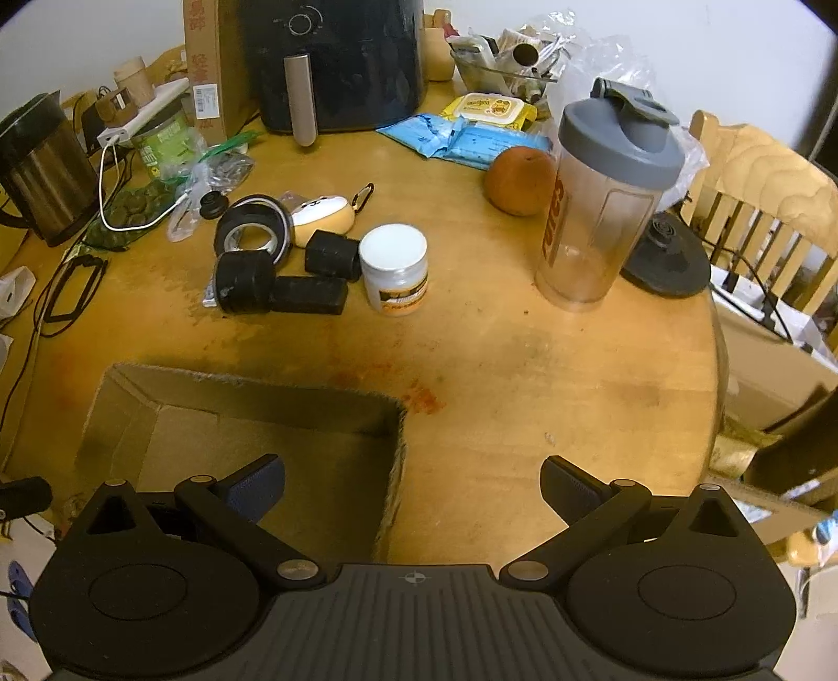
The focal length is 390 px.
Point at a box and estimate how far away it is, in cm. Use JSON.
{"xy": [219, 79], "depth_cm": 40.5}
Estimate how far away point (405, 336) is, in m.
0.332
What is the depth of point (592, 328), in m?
0.330
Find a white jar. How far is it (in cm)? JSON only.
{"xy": [394, 251], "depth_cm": 29.6}
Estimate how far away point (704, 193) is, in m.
0.413
